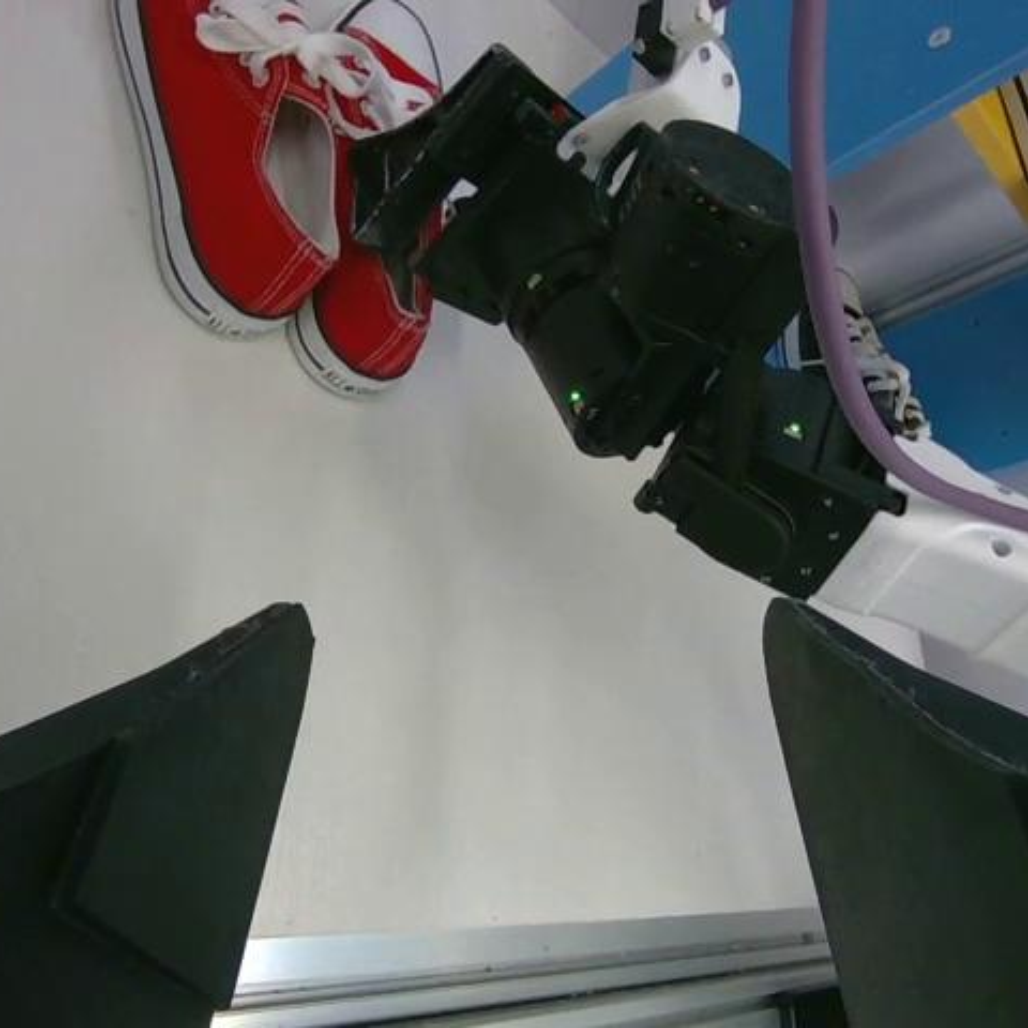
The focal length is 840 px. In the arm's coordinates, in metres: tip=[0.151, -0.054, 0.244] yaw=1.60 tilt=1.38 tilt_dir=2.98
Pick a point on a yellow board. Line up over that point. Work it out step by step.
Yellow board: pixel (981, 118)
Spot straight below the gripper: (90, 756)
Error right in the picture ~ 0.277 m
Error up in the picture ~ 0.321 m
Picture right, in the arm's axes = (cos(yaw), sin(yaw)) = (cos(1.60), sin(1.60)) = (-0.029, 1.000)
Picture up, in the arm's axes = (-sin(yaw), cos(yaw)) = (-1.000, -0.029)
Move = error right * picture right + error up * picture up = 0.277 * (-0.029, 1.000) + 0.321 * (-1.000, -0.029) = (-0.329, 0.268) m
Goal = tip + move = (0.151, -0.054) + (-0.329, 0.268) = (-0.178, 0.214) m
Length of the move = sqrt((-0.329)**2 + 0.268**2) = 0.424 m
Already lined up (within 0.02 m)? 0.424 >= 0.02, so no
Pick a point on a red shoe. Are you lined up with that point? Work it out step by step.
Red shoe: pixel (230, 108)
Spot straight below the gripper: (90, 756)
Error right in the picture ~ -0.017 m (measured parallel to the ground, though from here the point appears right of the landing spot)
Error up in the picture ~ 0.277 m
Picture right, in the arm's axes = (cos(yaw), sin(yaw)) = (cos(1.60), sin(1.60)) = (-0.029, 1.000)
Picture up, in the arm's axes = (-sin(yaw), cos(yaw)) = (-1.000, -0.029)
Move = error right * picture right + error up * picture up = -0.017 * (-0.029, 1.000) + 0.277 * (-1.000, -0.029) = (-0.277, -0.025) m
Goal = tip + move = (0.151, -0.054) + (-0.277, -0.025) = (-0.126, -0.079) m
Length of the move = sqrt((-0.277)**2 + (-0.025)**2) = 0.278 m
Lined up (within 0.02 m)? 0.278 >= 0.02, so no
